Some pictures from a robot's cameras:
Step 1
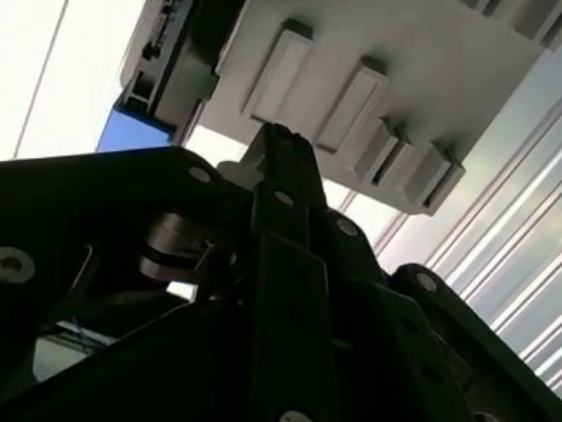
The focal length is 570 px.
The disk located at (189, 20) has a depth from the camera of 6.2 inches.
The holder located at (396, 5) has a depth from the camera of 11.8 inches.
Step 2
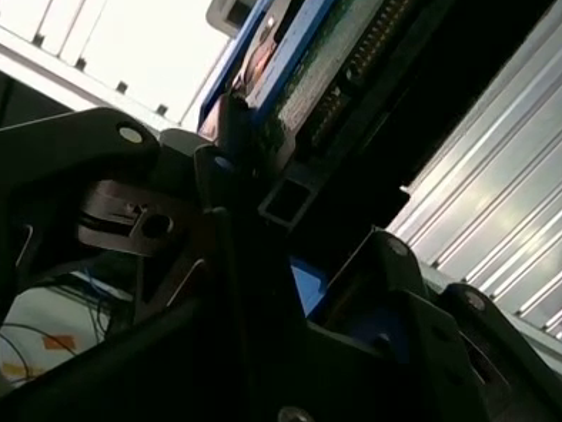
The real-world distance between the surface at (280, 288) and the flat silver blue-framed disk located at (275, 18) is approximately 4.6 inches.
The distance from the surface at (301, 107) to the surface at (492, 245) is 20.0 inches.
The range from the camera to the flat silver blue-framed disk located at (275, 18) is 7.1 inches.
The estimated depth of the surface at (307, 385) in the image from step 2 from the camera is 3.0 inches.
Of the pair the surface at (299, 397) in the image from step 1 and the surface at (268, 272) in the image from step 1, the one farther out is the surface at (268, 272) in the image from step 1.
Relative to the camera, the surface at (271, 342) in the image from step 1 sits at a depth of 3.1 inches.
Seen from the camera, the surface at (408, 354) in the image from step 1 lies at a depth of 3.5 inches.
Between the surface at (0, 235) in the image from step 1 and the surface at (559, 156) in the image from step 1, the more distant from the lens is the surface at (559, 156) in the image from step 1.
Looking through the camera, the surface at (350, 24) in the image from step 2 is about 4.7 inches away.
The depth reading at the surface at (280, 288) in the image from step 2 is 3.5 inches.
